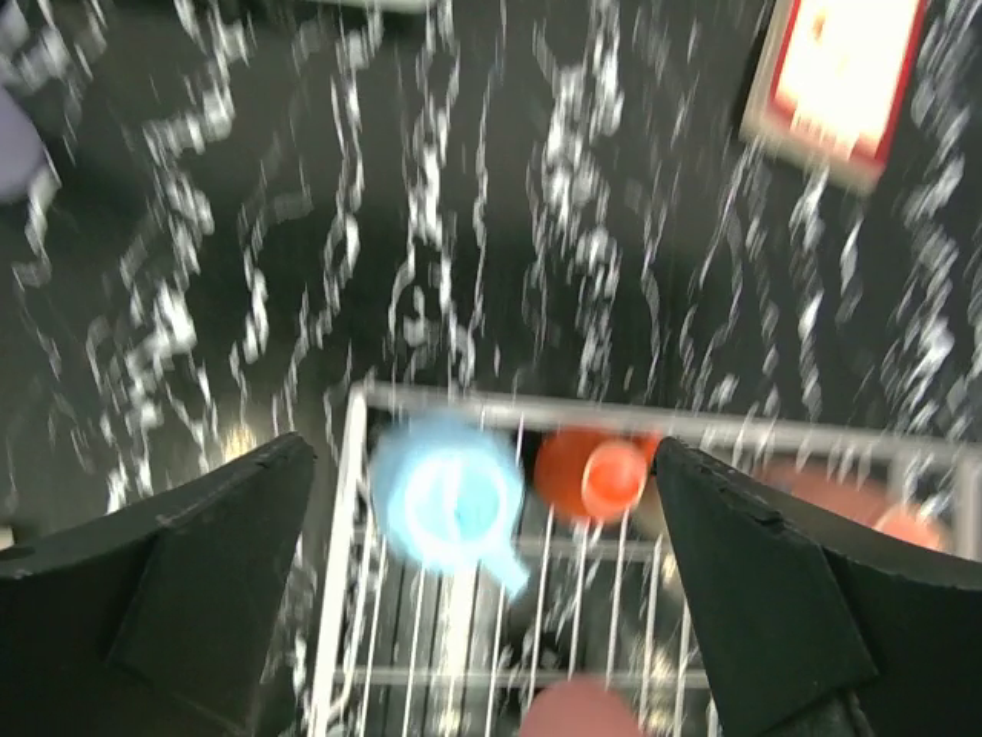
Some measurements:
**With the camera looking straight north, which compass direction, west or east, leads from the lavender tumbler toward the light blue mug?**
East

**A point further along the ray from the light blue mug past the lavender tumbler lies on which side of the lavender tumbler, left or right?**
Left

